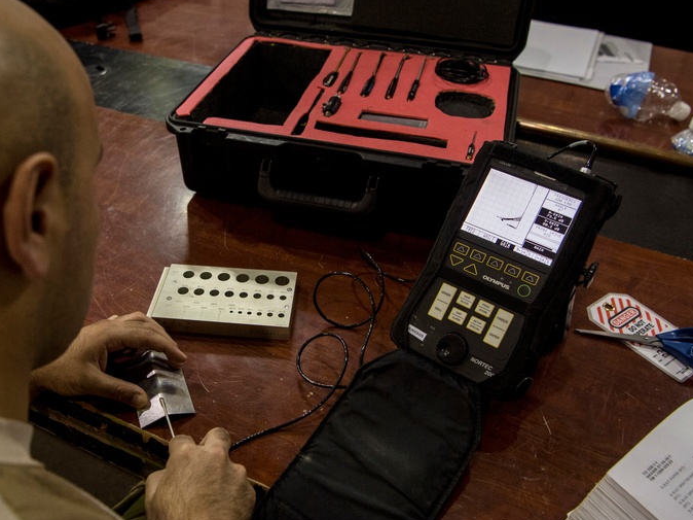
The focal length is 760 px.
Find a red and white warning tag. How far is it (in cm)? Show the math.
Location: (641, 324)
Opposite edges: (600, 299), (692, 375)
Size in pixels = sqrt((692 - 600)^2 + (375 - 299)^2) = 119 px
Actual size ≈ 13.9 cm
Distance from the camera = focal length * actual size / size in pixels = 760 * 13.9 / 119 = 88.8 cm
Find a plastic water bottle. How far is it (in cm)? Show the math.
Location: (646, 97)
Opposite edges: (605, 89), (689, 107)
Size in pixels = sqrt((689 - 605)^2 + (107 - 89)^2) = 86 px
Actual size ≈ 14.2 cm
Distance from the camera = focal length * actual size / size in pixels = 760 * 14.2 / 86 = 125.5 cm
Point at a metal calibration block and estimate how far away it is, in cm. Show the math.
Location: (225, 301)
Opposite edges: (153, 298), (292, 305)
Size in pixels = sqrt((292 - 153)^2 + (305 - 298)^2) = 139 px
Actual size ≈ 16.2 cm
Distance from the camera = focal length * actual size / size in pixels = 760 * 16.2 / 139 = 88.6 cm
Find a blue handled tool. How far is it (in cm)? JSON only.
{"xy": [683, 345], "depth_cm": 83.6}
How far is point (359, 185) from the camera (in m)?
0.950
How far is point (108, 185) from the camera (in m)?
1.087
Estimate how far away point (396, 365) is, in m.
0.797
